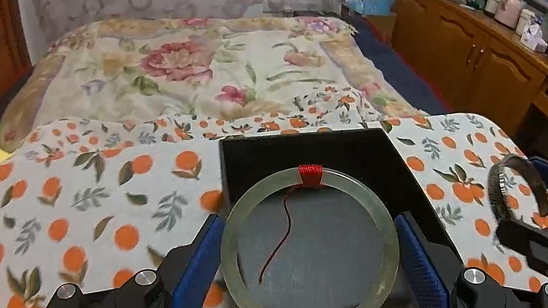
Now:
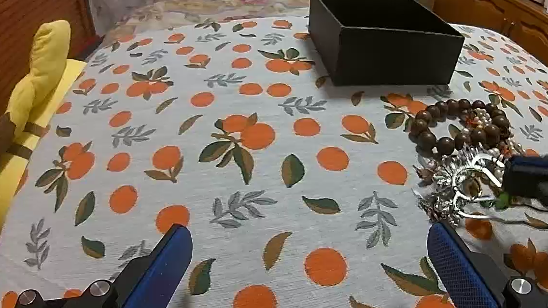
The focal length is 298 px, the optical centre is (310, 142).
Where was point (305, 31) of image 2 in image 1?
[219, 182]
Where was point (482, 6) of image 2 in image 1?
[449, 28]
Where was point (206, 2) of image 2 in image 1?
[144, 23]
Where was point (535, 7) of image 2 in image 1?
[507, 34]
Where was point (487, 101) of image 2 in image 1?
out of view
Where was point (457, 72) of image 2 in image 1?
hidden
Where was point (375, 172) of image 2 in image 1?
out of view
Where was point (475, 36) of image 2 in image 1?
[460, 140]
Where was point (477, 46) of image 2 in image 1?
[463, 164]
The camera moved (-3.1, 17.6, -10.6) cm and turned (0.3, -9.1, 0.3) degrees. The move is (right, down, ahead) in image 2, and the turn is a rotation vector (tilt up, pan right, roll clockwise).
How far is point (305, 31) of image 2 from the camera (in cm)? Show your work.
Same point in image 1: (219, 182)
Lens distortion: too large to triangulate
Depth ≈ 35.7 cm
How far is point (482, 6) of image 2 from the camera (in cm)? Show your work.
Same point in image 1: (449, 28)
Lens distortion: too large to triangulate
Depth ≈ 139.7 cm
